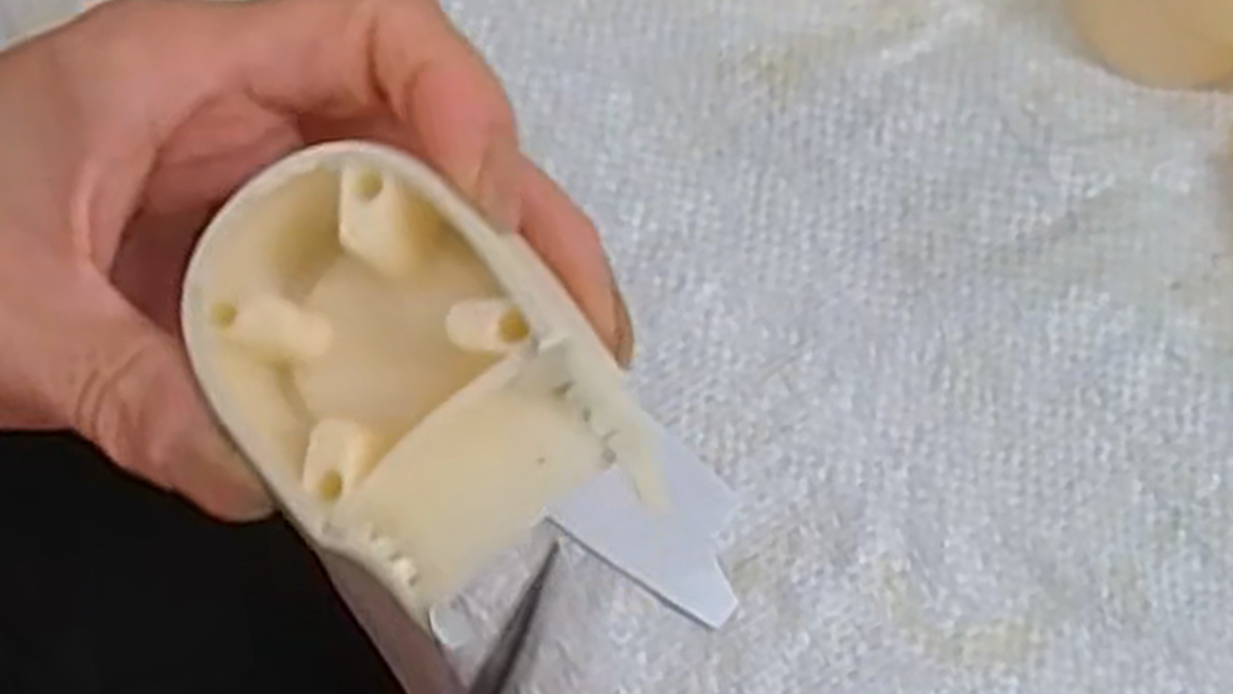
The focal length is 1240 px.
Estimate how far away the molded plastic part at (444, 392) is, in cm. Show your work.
Edges: (258, 173), (518, 541)
True size ≈ 6.4 cm
Size in pixels = √((518 - 258)² + (541 - 173)²) = 451 px
Depth = focal length · true size / size in pixels = 1240 · 6.4 / 451 = 17.6 cm
